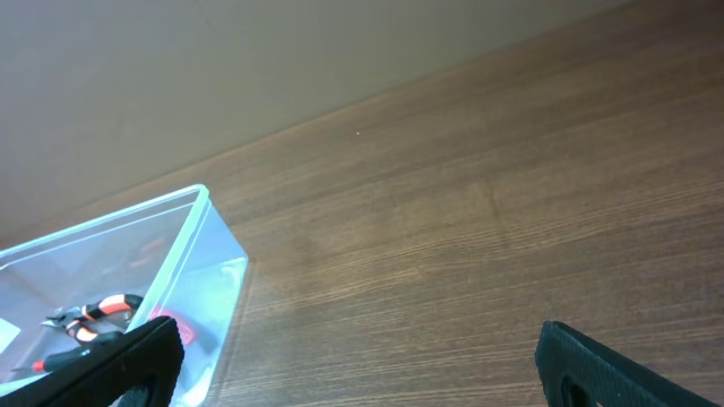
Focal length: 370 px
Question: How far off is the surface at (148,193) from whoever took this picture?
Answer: Looks like 65.1cm.

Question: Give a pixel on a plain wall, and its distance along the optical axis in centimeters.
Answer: (226,57), 56.8cm

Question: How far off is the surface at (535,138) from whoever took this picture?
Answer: Around 37.8cm.

